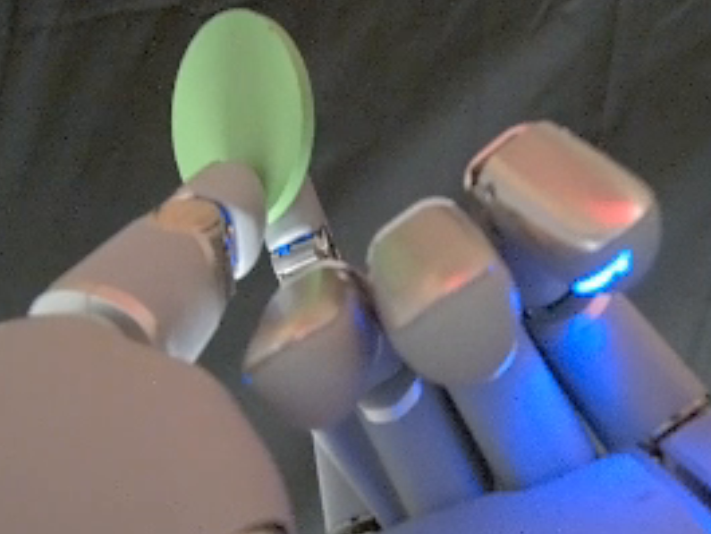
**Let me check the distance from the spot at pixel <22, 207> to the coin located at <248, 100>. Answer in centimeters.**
72.5 centimeters

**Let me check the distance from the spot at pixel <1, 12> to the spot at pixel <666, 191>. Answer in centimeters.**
74.9 centimeters

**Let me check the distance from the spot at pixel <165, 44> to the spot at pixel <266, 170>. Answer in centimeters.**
58.2 centimeters

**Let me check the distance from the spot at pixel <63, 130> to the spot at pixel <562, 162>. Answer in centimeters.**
74.7 centimeters

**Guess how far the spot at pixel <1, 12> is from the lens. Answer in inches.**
29.9 inches

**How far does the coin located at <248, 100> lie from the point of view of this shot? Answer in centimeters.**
14.2 centimeters

